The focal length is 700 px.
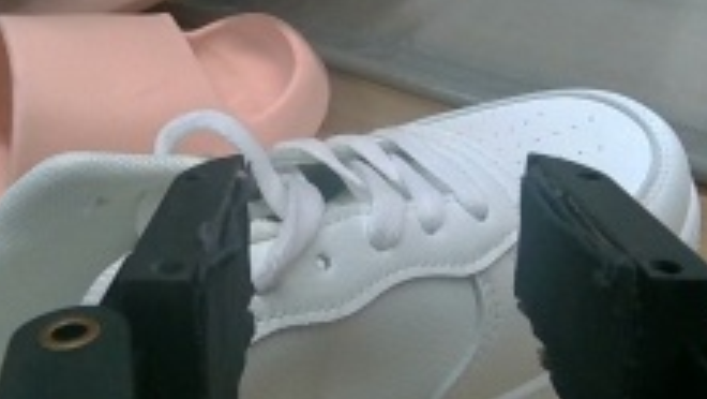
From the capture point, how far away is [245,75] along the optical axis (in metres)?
0.31

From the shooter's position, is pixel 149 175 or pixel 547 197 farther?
pixel 149 175

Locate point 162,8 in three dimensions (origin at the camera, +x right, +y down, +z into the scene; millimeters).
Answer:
(-117, -118, 419)

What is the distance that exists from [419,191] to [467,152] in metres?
0.03

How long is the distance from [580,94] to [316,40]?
0.18 m

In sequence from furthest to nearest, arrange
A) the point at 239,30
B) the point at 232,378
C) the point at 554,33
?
the point at 554,33 → the point at 239,30 → the point at 232,378

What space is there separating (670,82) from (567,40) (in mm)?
56

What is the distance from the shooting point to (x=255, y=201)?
167 mm

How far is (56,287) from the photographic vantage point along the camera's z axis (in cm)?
17.0

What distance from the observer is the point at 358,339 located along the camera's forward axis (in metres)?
0.15

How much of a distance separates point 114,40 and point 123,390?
0.23 meters

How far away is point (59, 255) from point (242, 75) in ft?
0.54

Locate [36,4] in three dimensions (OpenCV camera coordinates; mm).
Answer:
(-153, -94, 327)

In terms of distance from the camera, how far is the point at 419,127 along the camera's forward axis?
0.697ft

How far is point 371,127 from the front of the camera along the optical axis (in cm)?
32.1

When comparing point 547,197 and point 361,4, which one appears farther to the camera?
point 361,4

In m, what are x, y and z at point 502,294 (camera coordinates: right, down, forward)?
(0.035, 0.022, 0.167)

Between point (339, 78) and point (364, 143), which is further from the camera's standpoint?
point (339, 78)

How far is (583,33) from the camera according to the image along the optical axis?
357 millimetres

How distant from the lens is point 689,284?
71 mm

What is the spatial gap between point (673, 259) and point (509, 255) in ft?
0.31

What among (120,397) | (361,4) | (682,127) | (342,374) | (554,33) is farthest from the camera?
(361,4)

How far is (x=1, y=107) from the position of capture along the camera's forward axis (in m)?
0.28
